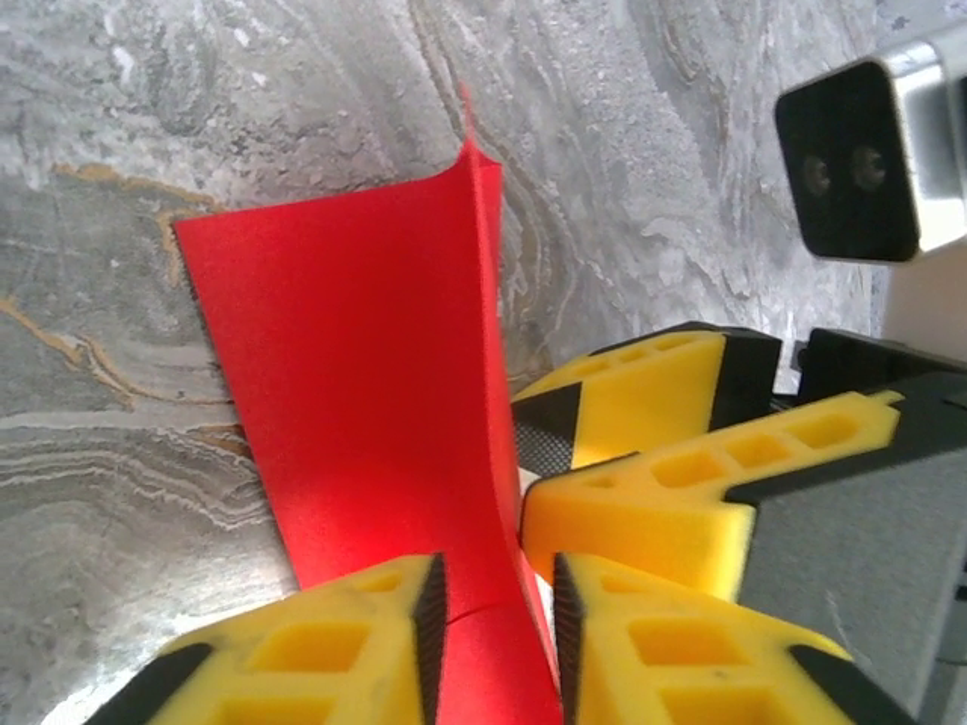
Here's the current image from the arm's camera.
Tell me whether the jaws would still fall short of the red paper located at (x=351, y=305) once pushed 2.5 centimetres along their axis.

Yes.

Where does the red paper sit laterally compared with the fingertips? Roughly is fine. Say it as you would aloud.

Three centimetres to the left.

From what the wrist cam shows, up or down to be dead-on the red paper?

Up.

